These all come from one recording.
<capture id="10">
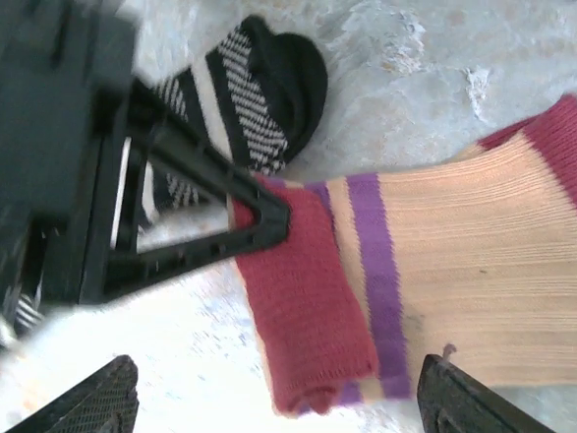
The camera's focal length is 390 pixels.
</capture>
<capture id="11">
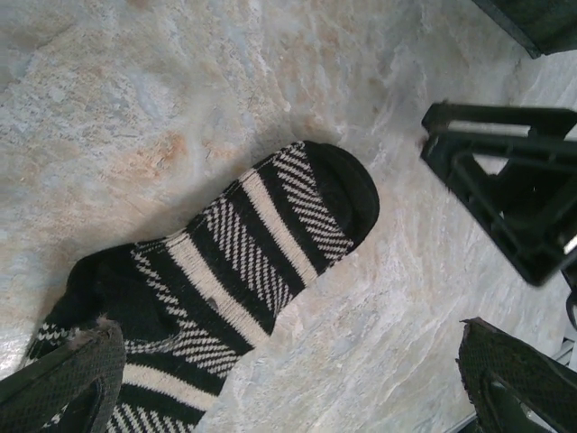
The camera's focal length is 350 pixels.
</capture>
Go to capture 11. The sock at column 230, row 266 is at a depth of 0.174 m.
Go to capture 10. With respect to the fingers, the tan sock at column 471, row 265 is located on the right.
